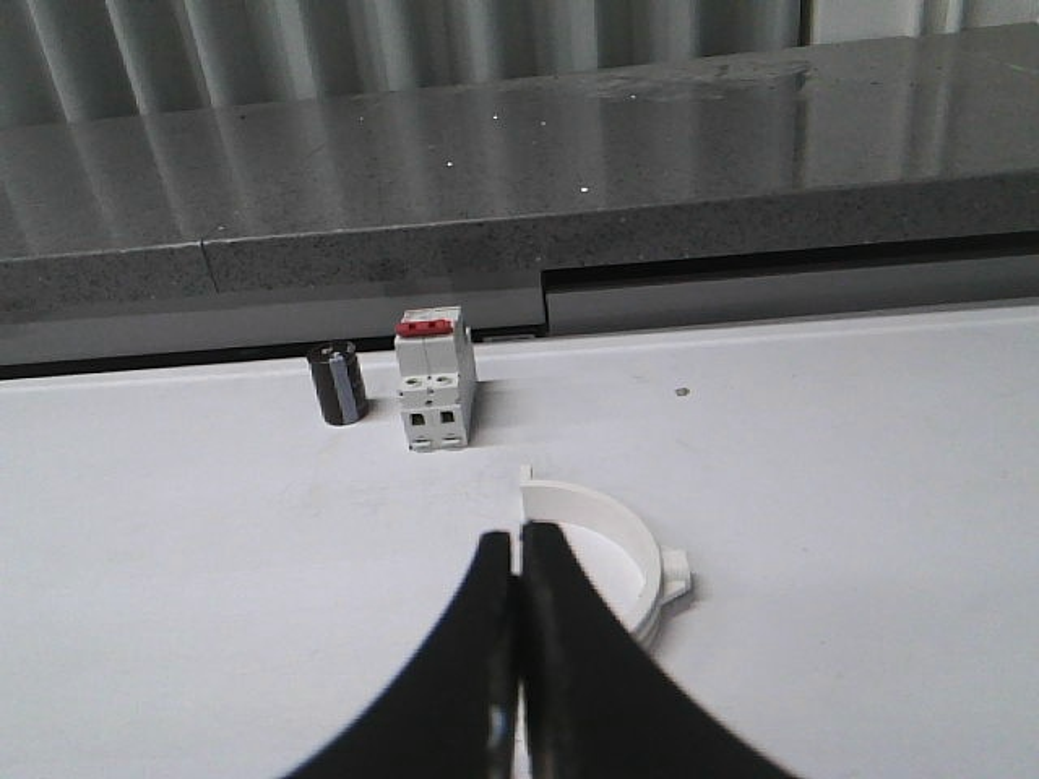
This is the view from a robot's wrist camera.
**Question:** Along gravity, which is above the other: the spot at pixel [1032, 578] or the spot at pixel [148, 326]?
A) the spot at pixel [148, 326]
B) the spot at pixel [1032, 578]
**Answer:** A

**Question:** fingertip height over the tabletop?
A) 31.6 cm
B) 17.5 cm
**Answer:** B

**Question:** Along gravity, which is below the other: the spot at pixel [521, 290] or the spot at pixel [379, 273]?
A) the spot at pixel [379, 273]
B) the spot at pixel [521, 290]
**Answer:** B

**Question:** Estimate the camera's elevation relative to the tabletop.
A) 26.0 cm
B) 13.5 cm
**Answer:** A

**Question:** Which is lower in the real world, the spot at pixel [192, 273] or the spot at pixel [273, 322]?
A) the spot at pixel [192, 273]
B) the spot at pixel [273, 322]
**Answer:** B

